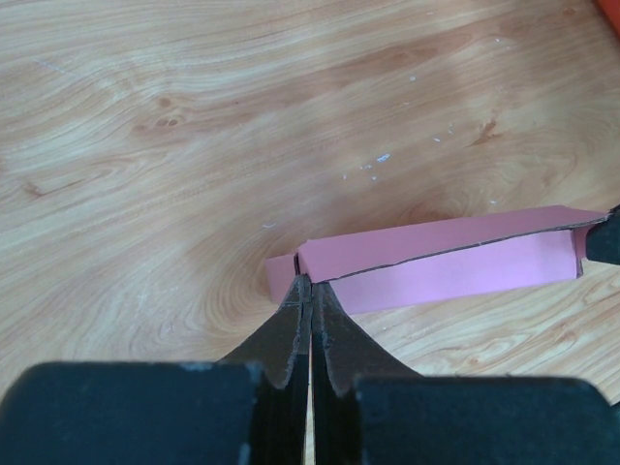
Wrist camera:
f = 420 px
**Question:** Depth-wise, which is further back, the point at (498, 340) or the point at (546, 259)?
**Answer:** The point at (498, 340)

**Question:** does the point at (415, 101) exceed 11 centimeters in distance from the camera
(Y/N)
**Answer:** Y

**Question:** Length of the straight line joining the point at (498, 340) and the point at (13, 61)?
**Answer:** Approximately 31.1 centimeters

